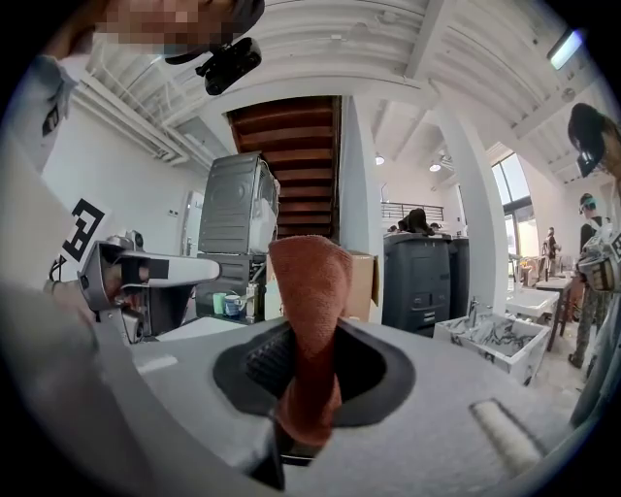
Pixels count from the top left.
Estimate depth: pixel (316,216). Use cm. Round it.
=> 256
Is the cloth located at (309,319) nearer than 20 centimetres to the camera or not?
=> yes
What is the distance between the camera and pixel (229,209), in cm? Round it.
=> 101
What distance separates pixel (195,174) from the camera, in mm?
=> 2176
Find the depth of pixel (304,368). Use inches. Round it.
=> 3
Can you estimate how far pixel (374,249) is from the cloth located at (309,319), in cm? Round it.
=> 87
